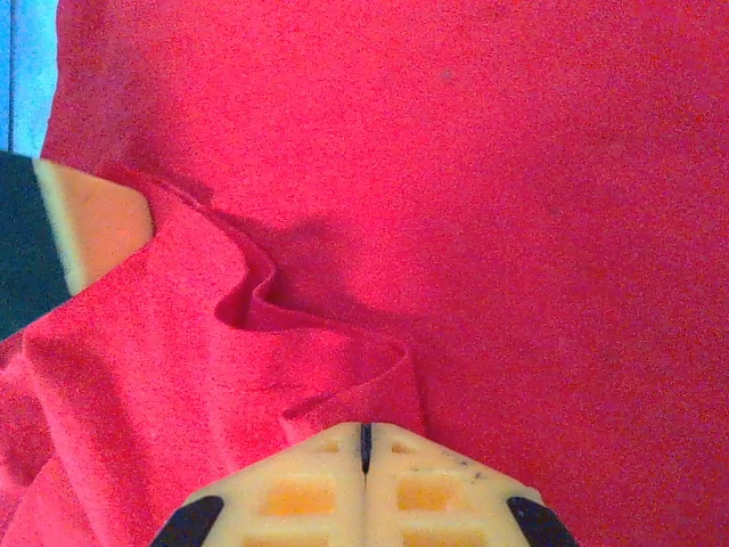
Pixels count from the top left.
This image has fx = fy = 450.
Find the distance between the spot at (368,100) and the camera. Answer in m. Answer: 0.117 m
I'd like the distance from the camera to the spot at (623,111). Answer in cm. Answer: 8.7 cm
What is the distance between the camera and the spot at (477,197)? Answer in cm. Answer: 10.1 cm
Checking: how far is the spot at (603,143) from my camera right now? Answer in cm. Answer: 8.9 cm
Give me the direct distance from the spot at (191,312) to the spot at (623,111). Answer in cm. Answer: 12.8 cm
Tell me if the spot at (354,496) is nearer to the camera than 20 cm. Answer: yep
